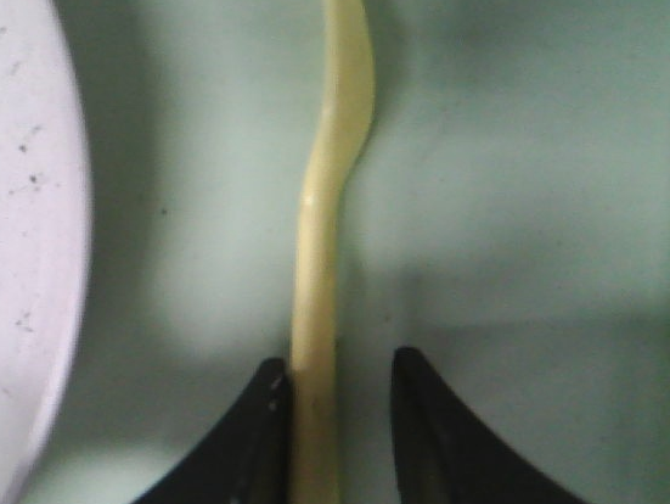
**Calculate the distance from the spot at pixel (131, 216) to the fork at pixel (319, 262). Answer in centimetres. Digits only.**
4.0

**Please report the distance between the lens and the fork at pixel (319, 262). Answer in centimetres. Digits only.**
11.3

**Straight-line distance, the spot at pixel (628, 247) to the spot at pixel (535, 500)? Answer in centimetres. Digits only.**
7.0

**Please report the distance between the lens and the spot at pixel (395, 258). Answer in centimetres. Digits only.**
12.1

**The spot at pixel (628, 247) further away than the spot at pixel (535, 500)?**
yes

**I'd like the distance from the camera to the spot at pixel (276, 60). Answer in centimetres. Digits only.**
11.9

